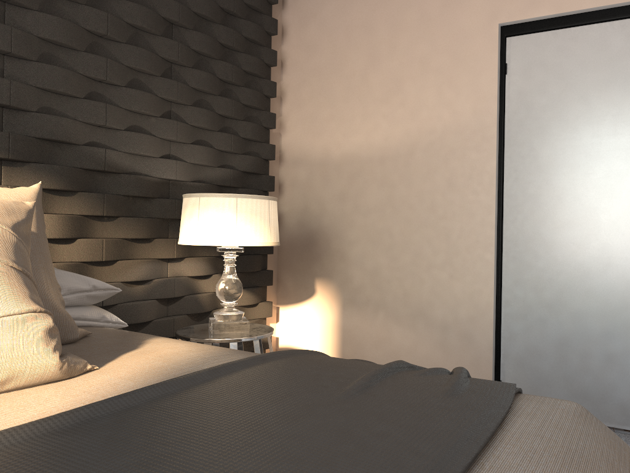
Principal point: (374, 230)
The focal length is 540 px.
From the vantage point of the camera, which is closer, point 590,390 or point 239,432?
point 239,432

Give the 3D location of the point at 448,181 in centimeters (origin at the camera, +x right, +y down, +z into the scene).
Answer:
(42, -28, 306)

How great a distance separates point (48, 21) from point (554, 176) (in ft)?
7.90

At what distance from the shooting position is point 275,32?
3434 millimetres

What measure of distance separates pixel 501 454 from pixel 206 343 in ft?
5.70

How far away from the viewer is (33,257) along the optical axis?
145cm

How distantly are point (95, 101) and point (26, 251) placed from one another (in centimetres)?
133

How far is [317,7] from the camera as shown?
3.50 meters

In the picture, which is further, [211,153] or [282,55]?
[282,55]

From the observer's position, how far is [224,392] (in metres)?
1.03

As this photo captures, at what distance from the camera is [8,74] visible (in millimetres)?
2063

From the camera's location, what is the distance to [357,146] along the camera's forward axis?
3347 millimetres

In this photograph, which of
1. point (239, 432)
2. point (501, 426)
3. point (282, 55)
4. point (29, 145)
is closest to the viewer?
point (239, 432)

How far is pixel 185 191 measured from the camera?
2.83 metres

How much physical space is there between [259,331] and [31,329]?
1.50m

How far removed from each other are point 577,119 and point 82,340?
95.3 inches

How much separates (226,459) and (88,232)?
6.39 feet

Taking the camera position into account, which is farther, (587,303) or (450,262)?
(450,262)

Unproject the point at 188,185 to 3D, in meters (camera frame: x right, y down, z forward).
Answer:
(-0.97, -0.24, 2.84)

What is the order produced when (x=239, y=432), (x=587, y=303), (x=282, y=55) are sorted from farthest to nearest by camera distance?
(x=282, y=55) > (x=587, y=303) > (x=239, y=432)

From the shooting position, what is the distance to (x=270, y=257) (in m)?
3.57

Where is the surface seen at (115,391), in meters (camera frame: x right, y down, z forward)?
(-0.52, 0.32, 1.08)

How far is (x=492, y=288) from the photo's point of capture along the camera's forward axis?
2935mm
